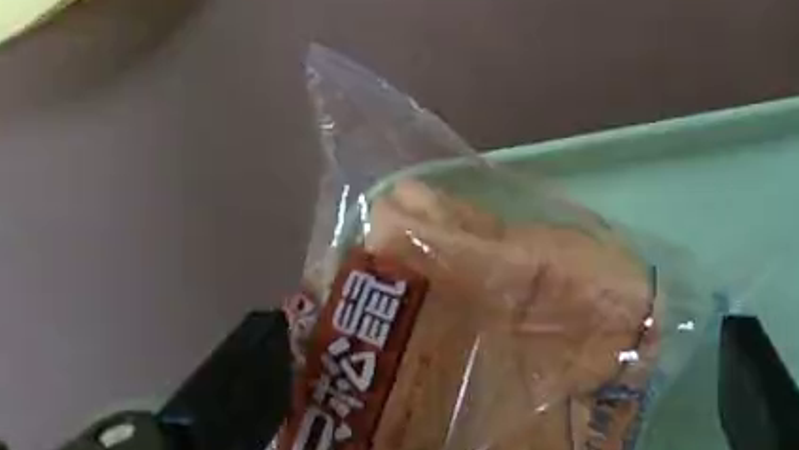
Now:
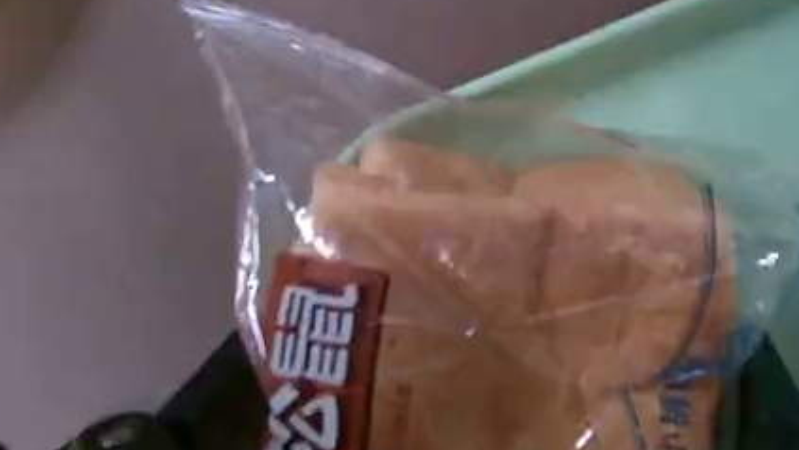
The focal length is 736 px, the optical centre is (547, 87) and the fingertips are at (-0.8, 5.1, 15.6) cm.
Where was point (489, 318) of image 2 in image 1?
[491, 324]
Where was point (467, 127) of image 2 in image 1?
[491, 184]
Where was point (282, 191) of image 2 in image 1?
[354, 201]
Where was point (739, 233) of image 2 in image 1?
[669, 303]
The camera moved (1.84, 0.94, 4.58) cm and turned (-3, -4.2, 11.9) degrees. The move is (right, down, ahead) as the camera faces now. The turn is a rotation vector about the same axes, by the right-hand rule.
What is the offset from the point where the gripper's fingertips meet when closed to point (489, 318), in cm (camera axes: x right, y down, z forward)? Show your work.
In image 1: (491, 324)
Lens distortion: small
Corrected for the turn = (491, 324) rotated by (3, 4.2, -11.9) degrees = (590, 283)
Shift in x = 590 - 489 = 101 px
Pixels from centre = 590 - 547 = 43 px
Depth = (focal length · move right - pixels from centre · move ahead) / shift = (736 · 1.84 - 43 · 4.58) / 101 = (1354.24 - 196.94) / 101 = 1157.3 / 101 = 11.5 cm
Right of the camera = (x - centre x) · depth / focal length = (489 - 547) · 11.5 / 736 = -0.9 cm
Down from the camera = (y - centre y) · depth / focal length = (318 - 87) · 11.5 / 736 = 3.6 cm
Offset = (right, down, depth) - fingertips = (-0.9, 3.6, 11.5) - (-0.8, 5.1, 15.6) = (-0.1, -1.5, -4.1) cm
Between the fingers? no
